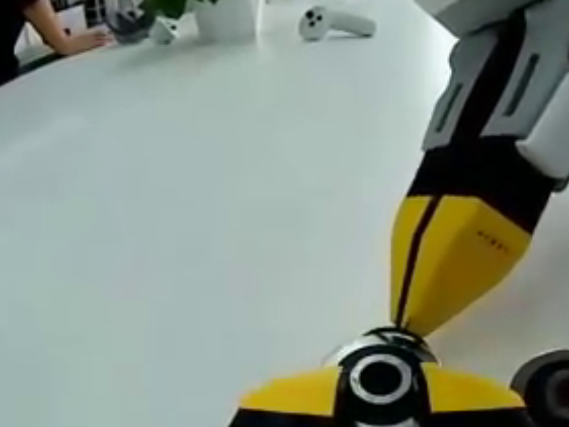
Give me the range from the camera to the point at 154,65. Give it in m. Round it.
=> 0.66 m.
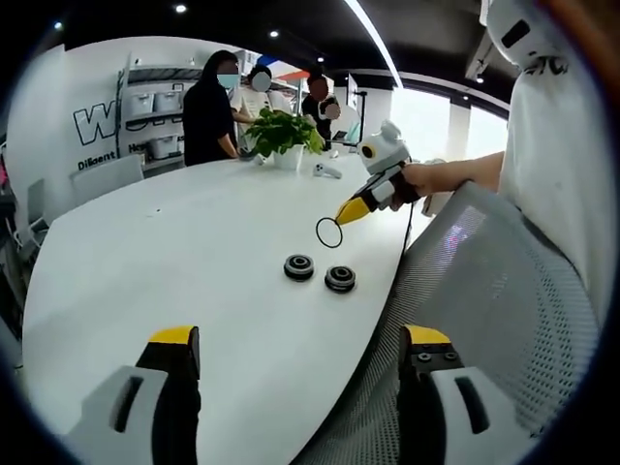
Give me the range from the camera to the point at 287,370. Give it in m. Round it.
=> 0.17 m.
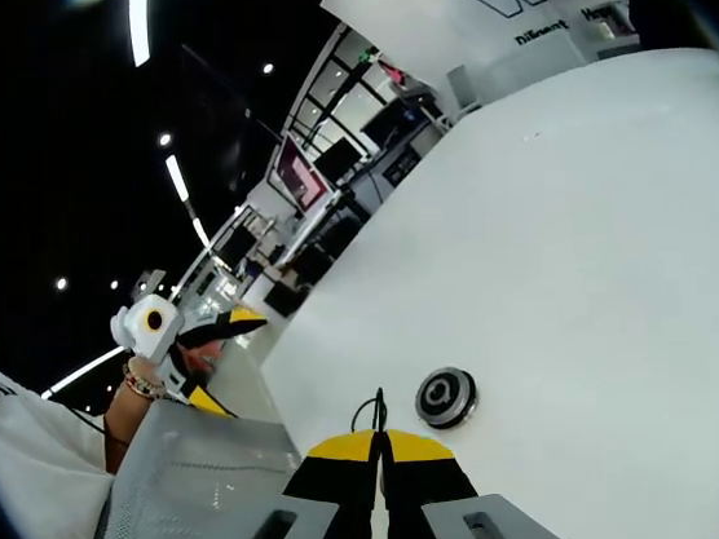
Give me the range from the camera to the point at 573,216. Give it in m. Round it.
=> 0.19 m.
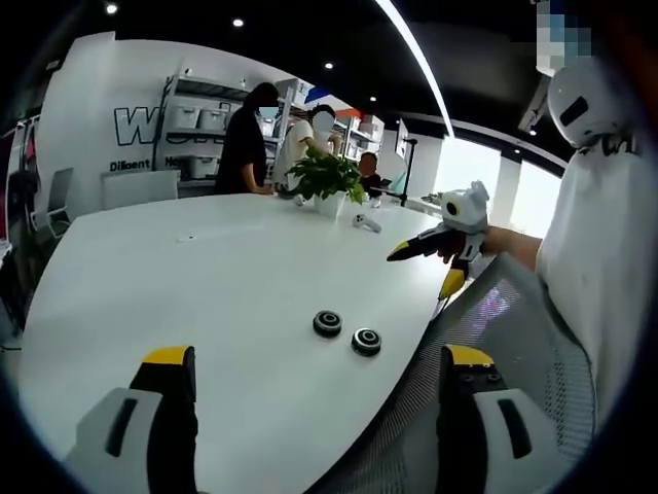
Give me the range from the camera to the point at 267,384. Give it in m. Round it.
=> 0.21 m.
